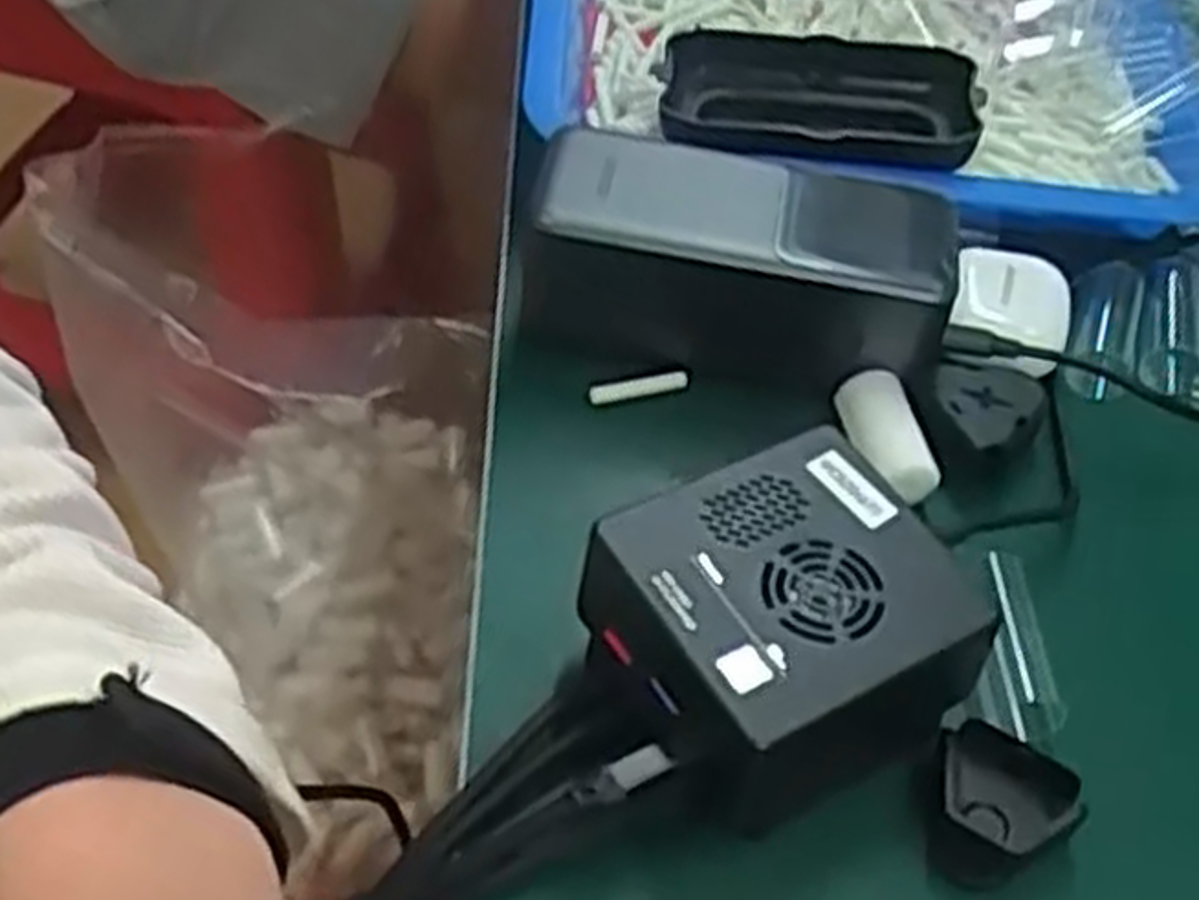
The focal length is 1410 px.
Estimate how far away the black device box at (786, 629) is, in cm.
35.2
